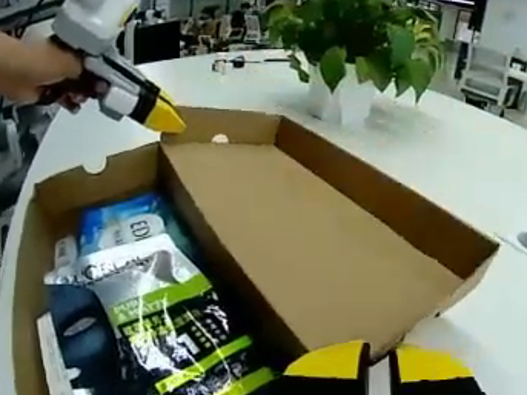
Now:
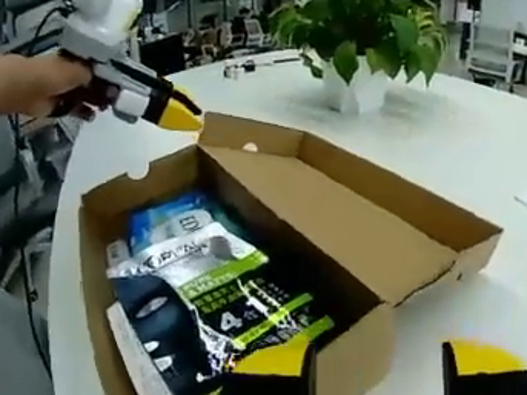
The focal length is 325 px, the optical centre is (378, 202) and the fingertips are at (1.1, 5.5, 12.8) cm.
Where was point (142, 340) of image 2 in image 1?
[65, 363]
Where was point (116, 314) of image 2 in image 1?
[45, 327]
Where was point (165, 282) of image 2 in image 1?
[98, 298]
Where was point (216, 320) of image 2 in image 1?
[143, 355]
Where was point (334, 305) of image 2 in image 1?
[274, 353]
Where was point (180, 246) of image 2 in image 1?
[122, 257]
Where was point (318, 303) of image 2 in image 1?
[256, 350]
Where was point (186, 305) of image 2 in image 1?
[114, 331]
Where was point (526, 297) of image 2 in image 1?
[496, 348]
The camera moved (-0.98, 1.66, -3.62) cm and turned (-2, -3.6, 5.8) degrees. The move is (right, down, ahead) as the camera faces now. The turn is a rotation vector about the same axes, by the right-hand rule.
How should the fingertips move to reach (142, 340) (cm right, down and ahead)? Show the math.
In image 1: (65, 363)
Lens distortion: too large to triangulate
Depth by eye ≈ 14.4 cm
Right of the camera ≈ -14.2 cm
Down from the camera ≈ 8.4 cm
Offset = (right, down, depth) - fingertips = (-14.2, 8.4, 14.4) - (1.1, 5.5, 12.8) = (-15.3, 2.9, 1.6) cm
Is that point where the fingertips would close? no
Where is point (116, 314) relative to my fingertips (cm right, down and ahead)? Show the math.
In image 1: (45, 327)
Lens distortion: too large to triangulate
Depth by eye ≈ 15.7 cm
Right of the camera ≈ -17.8 cm
Down from the camera ≈ 7.7 cm
Offset = (right, down, depth) - fingertips = (-17.8, 7.7, 15.7) - (1.1, 5.5, 12.8) = (-18.9, 2.2, 2.9) cm
Is that point where the fingertips would close? no
